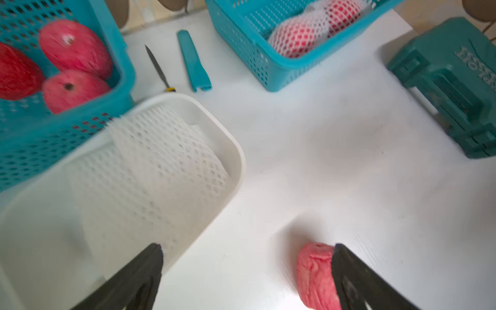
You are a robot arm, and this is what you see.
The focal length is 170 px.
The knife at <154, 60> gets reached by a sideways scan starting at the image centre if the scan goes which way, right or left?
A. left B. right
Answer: A
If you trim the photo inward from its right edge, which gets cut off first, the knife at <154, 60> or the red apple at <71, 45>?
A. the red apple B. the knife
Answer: B
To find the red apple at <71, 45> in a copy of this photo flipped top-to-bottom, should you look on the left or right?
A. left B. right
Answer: A
